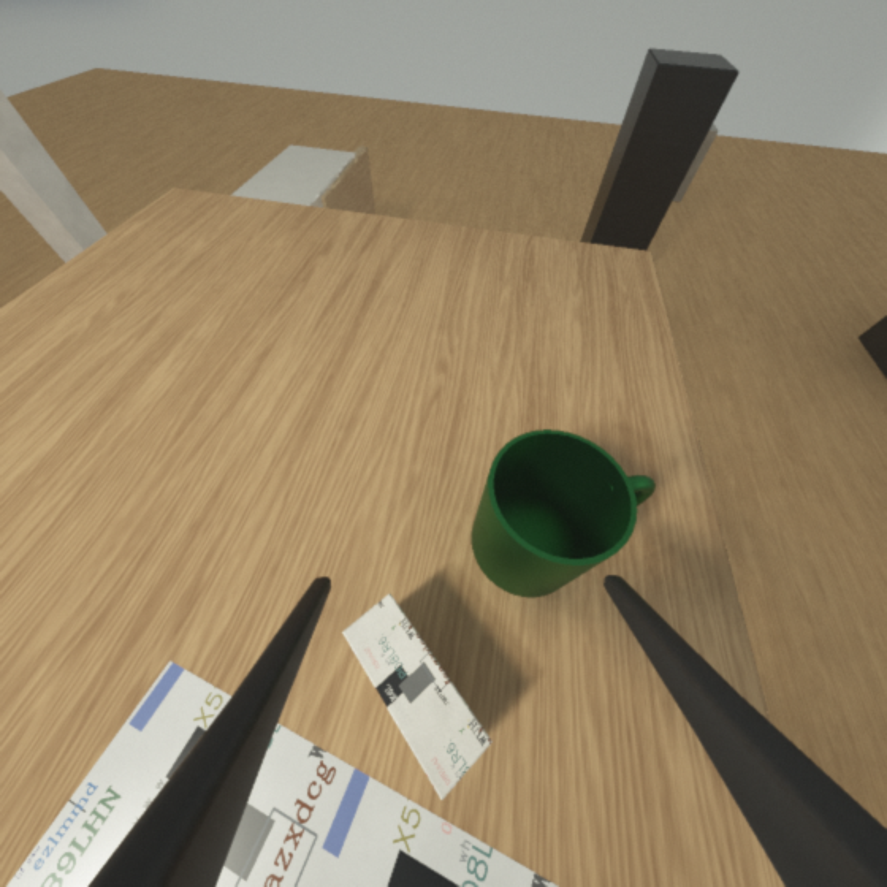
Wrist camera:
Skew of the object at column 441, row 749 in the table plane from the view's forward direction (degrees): 43 deg
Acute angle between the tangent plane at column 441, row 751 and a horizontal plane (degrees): 0 deg
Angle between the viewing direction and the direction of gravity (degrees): 33 deg
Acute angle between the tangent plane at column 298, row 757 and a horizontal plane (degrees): 0 deg
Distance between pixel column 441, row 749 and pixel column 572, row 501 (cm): 16.6 cm
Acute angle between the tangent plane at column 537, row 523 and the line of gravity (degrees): 90 deg
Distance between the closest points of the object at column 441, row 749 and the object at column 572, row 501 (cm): 6.1 cm
